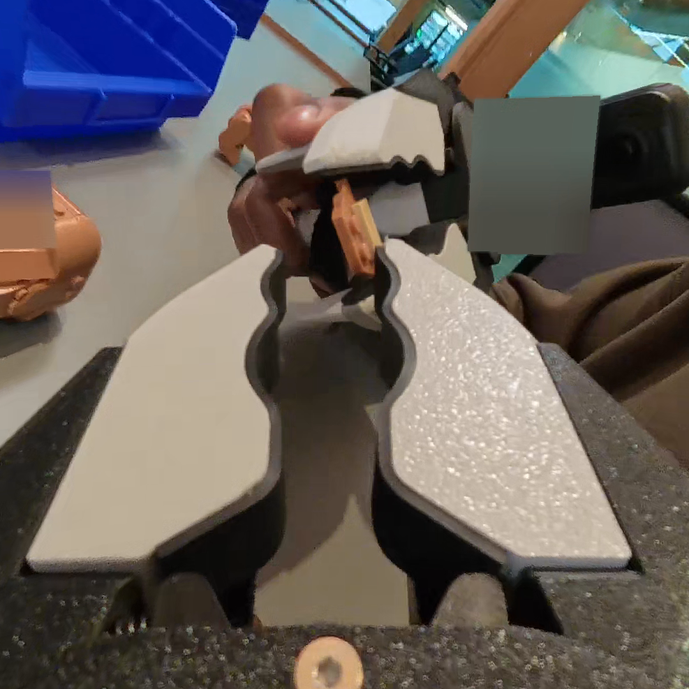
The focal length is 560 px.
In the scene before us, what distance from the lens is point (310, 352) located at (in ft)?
1.194

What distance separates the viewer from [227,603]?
0.208 meters

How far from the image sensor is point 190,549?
0.068 metres

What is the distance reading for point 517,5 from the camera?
1.495 meters

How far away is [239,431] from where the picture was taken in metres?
0.080

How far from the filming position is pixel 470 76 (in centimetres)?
160.0

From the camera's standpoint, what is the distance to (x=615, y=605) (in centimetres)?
6.2
